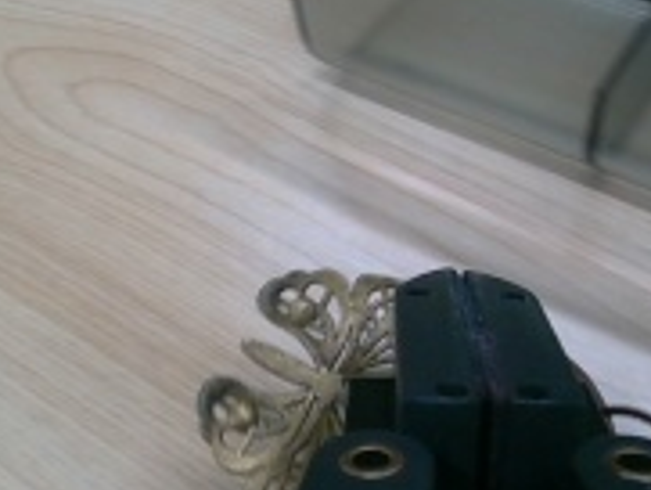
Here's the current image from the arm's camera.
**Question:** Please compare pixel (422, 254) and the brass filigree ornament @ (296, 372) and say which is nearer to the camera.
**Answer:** Between pixel (422, 254) and the brass filigree ornament @ (296, 372), the one more in the foreground is the brass filigree ornament @ (296, 372).

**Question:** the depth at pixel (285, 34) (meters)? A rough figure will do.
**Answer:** Pixel (285, 34) sits 0.18 m from the camera.

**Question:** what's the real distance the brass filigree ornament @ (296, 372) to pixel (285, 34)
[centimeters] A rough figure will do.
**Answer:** A straight line from the brass filigree ornament @ (296, 372) to pixel (285, 34) would be 10 cm long.

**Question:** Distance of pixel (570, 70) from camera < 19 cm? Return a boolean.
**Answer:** true

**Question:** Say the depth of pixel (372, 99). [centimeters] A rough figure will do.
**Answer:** Pixel (372, 99) is at a depth of 16 cm.

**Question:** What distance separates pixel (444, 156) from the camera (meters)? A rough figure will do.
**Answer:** The camera sees pixel (444, 156) at a depth of 0.15 m.

